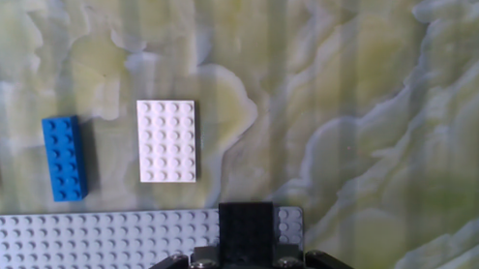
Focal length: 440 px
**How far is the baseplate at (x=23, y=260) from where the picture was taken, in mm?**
~264 mm.

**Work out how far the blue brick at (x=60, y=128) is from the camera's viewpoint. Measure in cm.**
~23.8 cm.

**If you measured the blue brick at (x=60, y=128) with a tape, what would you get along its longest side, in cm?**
~4.7 cm.

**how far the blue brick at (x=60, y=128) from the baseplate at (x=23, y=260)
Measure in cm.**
~9.0 cm.

